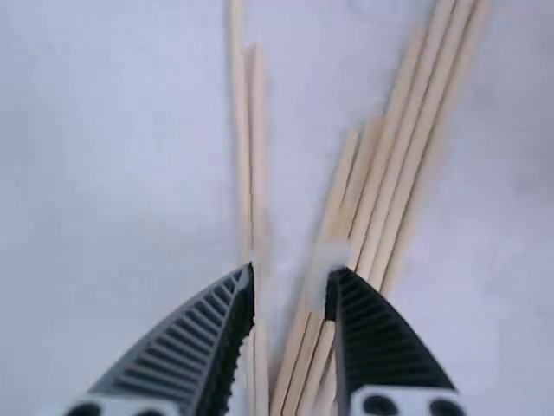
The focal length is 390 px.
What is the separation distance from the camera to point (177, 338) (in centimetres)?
9.9

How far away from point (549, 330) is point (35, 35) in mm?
254

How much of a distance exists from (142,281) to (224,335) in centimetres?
9.9

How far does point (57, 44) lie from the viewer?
162 mm

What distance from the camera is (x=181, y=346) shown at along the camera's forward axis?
9.7 cm

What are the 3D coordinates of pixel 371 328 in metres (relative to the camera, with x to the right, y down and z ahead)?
(0.026, 0.032, 0.102)

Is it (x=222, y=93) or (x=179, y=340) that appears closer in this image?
(x=179, y=340)

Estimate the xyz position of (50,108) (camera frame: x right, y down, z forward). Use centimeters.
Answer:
(-9.4, -4.1, 16.9)

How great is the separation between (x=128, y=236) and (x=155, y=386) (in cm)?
10.7

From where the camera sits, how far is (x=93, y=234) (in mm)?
182

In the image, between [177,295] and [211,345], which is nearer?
[211,345]

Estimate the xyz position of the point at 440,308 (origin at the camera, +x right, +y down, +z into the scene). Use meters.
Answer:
(0.076, 0.046, 0.175)

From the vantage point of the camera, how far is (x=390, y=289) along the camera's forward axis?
174 millimetres

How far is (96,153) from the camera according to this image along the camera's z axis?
172mm

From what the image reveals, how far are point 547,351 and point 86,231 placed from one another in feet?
0.710

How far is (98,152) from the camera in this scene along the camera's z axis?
0.172m

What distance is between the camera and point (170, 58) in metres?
0.160

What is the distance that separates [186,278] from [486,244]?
133 mm

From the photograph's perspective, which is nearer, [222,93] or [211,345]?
[211,345]

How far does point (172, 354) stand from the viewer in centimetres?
9.4

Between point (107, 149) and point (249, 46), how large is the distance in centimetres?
7.5
